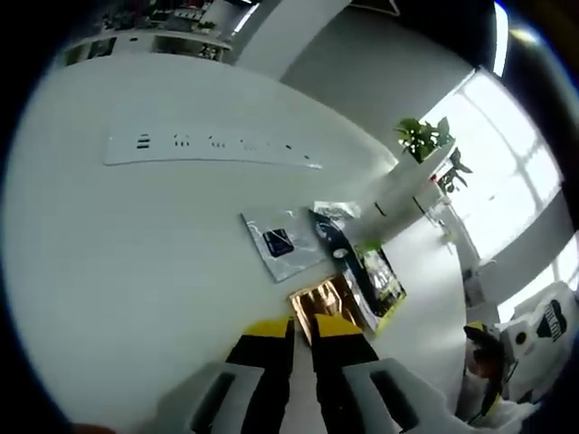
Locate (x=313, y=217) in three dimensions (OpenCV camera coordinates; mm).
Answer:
(17, -11, 203)

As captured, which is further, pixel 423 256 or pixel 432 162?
pixel 423 256

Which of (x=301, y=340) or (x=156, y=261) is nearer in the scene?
(x=156, y=261)

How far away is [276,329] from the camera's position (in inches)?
3.49

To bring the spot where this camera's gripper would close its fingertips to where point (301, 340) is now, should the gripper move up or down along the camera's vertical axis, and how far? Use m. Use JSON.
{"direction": "down", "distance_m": 0.028}

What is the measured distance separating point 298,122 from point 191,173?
0.316 metres

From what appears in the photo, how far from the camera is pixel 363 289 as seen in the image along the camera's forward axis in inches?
6.84

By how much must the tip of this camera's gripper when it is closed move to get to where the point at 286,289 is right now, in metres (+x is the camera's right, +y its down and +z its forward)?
(-0.006, -0.005, 0.013)

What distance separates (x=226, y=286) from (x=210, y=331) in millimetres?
32

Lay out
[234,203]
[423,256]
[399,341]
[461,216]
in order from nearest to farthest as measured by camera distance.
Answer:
[234,203] → [399,341] → [423,256] → [461,216]

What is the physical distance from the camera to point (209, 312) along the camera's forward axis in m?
0.096

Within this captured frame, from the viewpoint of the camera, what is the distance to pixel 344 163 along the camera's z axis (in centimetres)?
38.6

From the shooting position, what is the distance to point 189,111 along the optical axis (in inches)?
7.33

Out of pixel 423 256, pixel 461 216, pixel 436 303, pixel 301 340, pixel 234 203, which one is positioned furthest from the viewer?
pixel 461 216

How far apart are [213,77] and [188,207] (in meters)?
0.385

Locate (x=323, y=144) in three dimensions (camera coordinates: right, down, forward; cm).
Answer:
(5.6, -17.8, 37.8)

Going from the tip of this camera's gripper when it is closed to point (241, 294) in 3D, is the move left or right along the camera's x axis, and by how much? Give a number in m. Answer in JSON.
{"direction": "left", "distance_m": 0.034}

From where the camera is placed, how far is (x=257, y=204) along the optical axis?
0.551 ft

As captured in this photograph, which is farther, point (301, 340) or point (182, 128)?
point (182, 128)

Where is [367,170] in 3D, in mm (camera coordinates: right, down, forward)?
(190, -155, 477)

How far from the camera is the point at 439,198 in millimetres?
195

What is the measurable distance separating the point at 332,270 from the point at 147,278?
0.153 m

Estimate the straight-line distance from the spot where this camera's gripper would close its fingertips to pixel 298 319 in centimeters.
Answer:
1.5

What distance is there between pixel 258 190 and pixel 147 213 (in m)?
0.104

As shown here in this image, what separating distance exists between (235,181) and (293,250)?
83mm

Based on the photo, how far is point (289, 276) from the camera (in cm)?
14.5

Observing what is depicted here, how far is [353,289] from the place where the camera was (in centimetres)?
16.5
